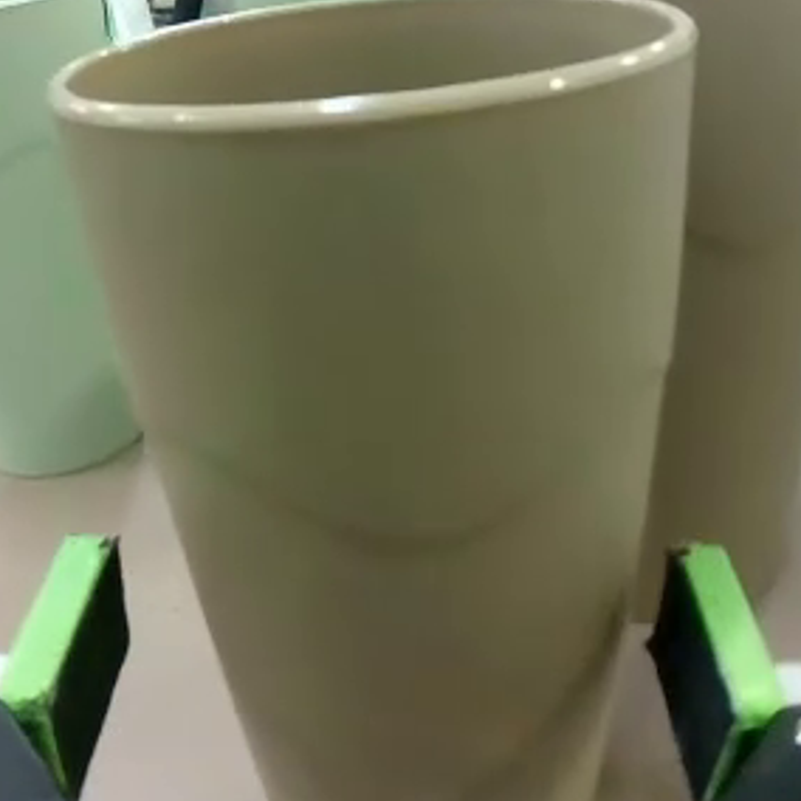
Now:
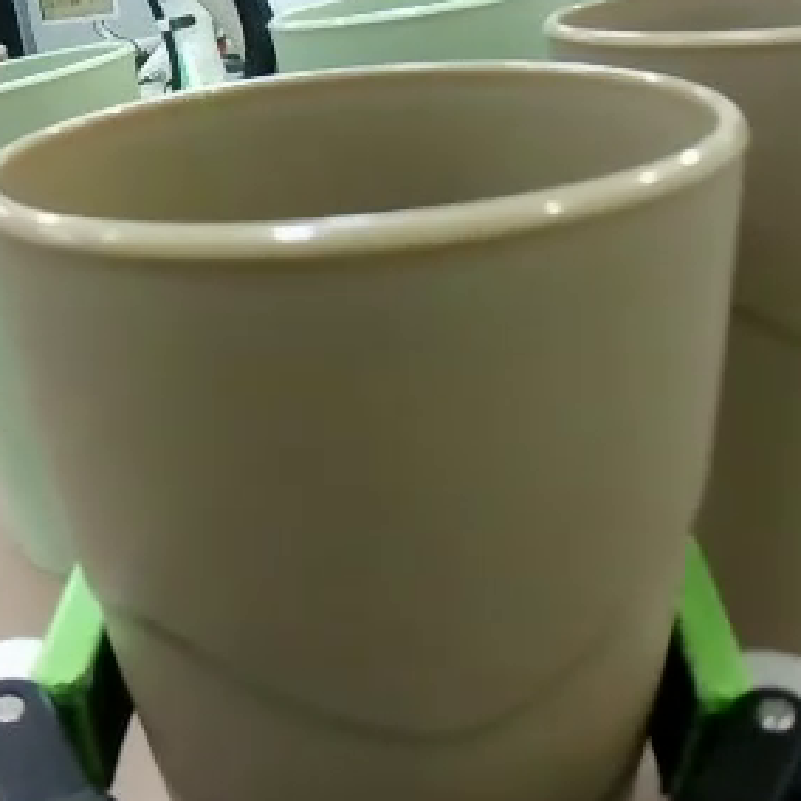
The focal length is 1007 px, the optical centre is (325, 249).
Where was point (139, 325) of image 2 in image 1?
moved
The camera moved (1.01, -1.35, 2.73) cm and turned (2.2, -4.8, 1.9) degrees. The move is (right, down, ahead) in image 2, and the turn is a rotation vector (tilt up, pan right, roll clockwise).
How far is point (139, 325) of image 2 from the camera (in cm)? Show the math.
Same point in image 1: it moved, so can't triangulate
Depth by eye ≈ 7.0 cm
